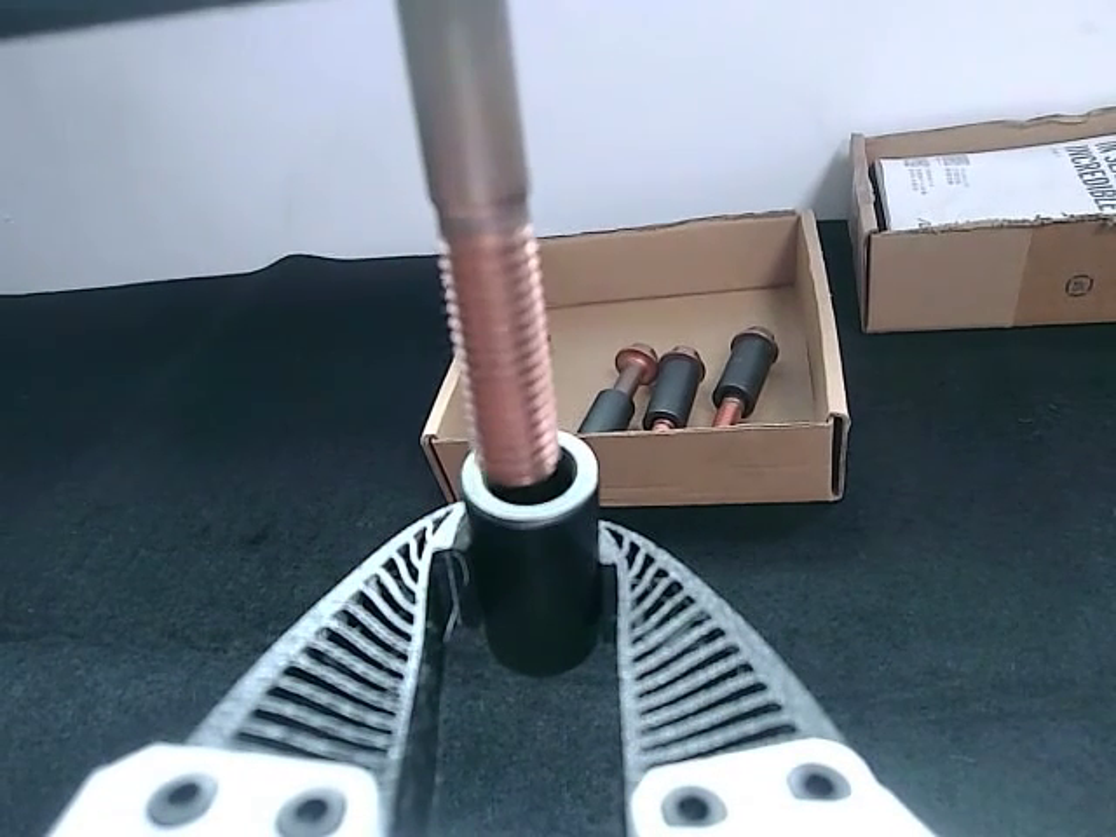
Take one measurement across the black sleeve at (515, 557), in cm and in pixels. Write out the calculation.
Actual size: about 2.0 cm
Edge pixels: (468, 562), (598, 551)
Size in pixels = sqrt((598 - 468)^2 + (562 - 551)^2) = 130 px
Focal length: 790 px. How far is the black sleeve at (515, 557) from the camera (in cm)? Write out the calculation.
Distance = focal length * actual size / size in pixels = 790 * 2.0 / 130 = 12.2 cm
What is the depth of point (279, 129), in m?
0.48
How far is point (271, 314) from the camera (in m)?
0.50
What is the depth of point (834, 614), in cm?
25.7
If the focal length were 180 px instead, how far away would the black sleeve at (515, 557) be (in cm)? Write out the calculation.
Distance = focal length * actual size / size in pixels = 180 * 2.0 / 130 = 2.8 cm
